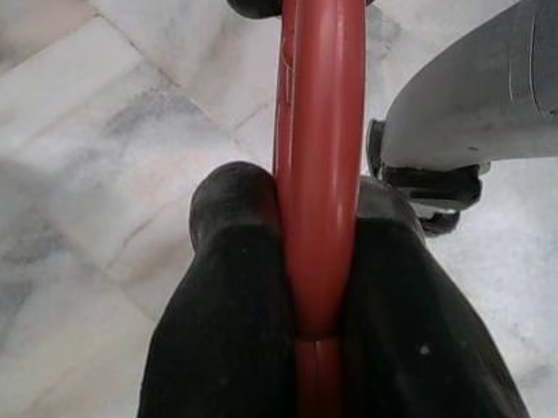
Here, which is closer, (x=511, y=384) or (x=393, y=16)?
(x=511, y=384)

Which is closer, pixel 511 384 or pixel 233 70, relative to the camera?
pixel 511 384

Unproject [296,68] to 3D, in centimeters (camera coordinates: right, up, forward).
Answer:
(0.2, 1.8, 6.8)

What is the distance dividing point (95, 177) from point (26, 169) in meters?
0.107

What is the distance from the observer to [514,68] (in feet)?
0.859

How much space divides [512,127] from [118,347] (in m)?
0.666

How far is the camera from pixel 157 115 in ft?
2.802

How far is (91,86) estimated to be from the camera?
85.2cm

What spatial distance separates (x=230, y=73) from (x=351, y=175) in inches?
32.69

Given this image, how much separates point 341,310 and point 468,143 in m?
0.276

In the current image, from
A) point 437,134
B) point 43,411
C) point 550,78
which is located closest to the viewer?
point 550,78

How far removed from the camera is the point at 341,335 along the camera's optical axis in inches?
2.67

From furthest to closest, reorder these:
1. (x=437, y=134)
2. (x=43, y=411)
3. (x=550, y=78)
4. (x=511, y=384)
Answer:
1. (x=43, y=411)
2. (x=437, y=134)
3. (x=550, y=78)
4. (x=511, y=384)

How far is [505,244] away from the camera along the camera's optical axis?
83.0cm

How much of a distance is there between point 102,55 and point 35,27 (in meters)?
0.122

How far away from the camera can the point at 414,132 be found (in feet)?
1.225

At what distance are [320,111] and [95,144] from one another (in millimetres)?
829

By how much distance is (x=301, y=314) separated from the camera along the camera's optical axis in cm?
6.8

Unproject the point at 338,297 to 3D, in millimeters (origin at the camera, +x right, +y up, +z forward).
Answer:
(7, -11, 68)

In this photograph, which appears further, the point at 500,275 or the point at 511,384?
the point at 500,275

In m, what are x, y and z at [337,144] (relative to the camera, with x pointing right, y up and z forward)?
(0.007, 0.008, 0.067)

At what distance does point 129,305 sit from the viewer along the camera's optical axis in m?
0.804

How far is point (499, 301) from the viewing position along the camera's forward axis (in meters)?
0.814
